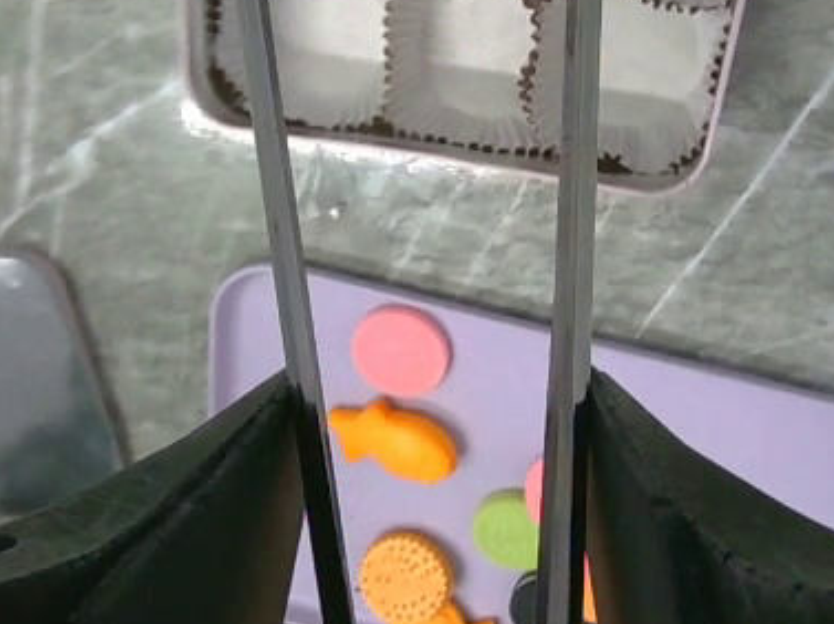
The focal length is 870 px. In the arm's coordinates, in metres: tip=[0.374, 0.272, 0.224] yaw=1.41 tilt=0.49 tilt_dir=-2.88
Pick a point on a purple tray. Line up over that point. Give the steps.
Purple tray: at (801, 445)
Going straight down, the gripper lands at: (583, 106)
Offset right in the picture ≈ 0.100 m
Offset up in the picture ≈ -0.143 m
Picture right, in the arm's axes = (cos(yaw), sin(yaw)) = (cos(1.41), sin(1.41)) = (0.160, 0.987)
Picture up, in the arm's axes = (-sin(yaw), cos(yaw)) = (-0.987, 0.160)
Move = offset right × picture right + offset up × picture up = 0.100 × (0.160, 0.987) + (-0.143) × (-0.987, 0.160) = (0.157, 0.076) m
New position = tip + move = (0.374, 0.272) + (0.157, 0.076) = (0.531, 0.348) m
Distance to move = √(0.157² + 0.076²) = 0.174 m
Already lined up (within 0.02 m)? 0.174 ≥ 0.02, so no
